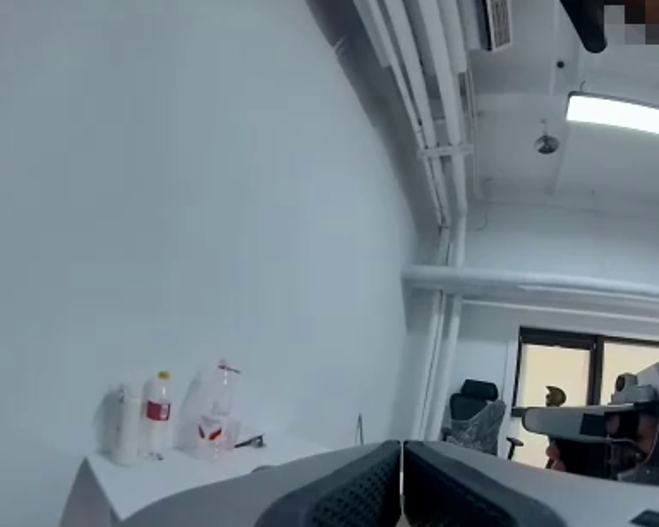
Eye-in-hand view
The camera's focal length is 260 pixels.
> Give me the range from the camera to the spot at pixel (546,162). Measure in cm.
206
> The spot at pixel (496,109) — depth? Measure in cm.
185
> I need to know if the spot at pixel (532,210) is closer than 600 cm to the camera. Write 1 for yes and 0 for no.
1
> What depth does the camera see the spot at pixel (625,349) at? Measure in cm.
154
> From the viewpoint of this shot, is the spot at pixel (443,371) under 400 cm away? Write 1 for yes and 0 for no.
1
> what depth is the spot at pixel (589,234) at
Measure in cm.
190
